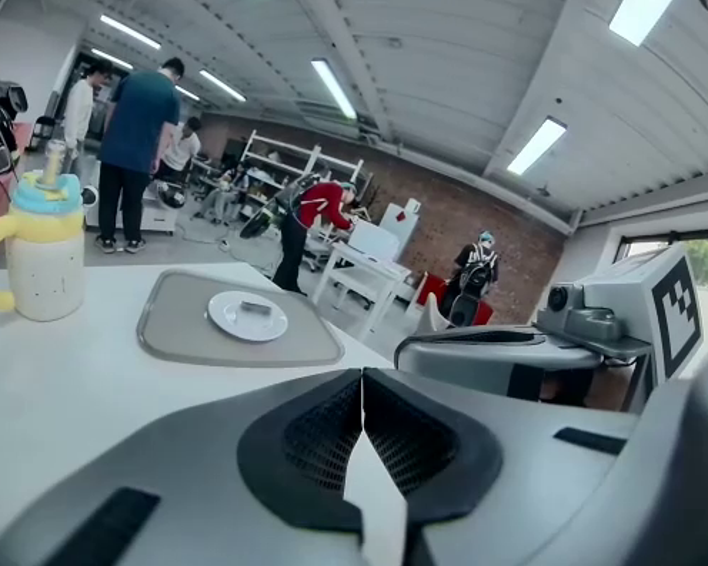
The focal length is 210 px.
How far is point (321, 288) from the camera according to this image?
1800mm

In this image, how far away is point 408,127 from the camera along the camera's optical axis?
2766 mm

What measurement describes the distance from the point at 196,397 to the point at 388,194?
3.920 m

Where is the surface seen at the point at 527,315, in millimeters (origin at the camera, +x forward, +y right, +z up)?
(3234, 3084, -659)

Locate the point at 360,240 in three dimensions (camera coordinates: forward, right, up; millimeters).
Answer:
(1777, 53, 358)

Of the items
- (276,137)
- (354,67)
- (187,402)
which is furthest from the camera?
(276,137)

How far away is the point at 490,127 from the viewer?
1.971m

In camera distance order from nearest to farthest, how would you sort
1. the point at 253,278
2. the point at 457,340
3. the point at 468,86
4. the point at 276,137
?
the point at 457,340
the point at 253,278
the point at 468,86
the point at 276,137

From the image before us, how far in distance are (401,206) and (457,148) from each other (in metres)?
1.341

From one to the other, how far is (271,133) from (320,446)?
215.48 inches

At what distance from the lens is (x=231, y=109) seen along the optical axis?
394.2cm

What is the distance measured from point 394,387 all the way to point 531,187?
12.770ft

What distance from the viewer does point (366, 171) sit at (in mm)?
3670

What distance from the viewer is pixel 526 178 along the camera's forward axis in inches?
94.31

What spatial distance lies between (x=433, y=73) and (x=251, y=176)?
364.4 centimetres

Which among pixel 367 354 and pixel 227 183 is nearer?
pixel 367 354

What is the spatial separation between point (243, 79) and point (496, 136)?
4.579 metres

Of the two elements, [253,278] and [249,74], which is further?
[249,74]

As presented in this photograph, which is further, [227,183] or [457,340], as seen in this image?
[227,183]

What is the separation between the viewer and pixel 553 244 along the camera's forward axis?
300.4cm

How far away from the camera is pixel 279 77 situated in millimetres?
2575

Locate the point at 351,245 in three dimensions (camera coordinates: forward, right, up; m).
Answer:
(1.790, -0.019, 0.311)

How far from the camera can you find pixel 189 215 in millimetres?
2837
